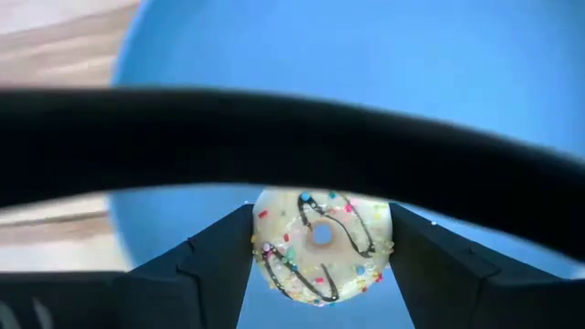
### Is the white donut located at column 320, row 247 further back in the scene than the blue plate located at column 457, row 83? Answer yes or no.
no

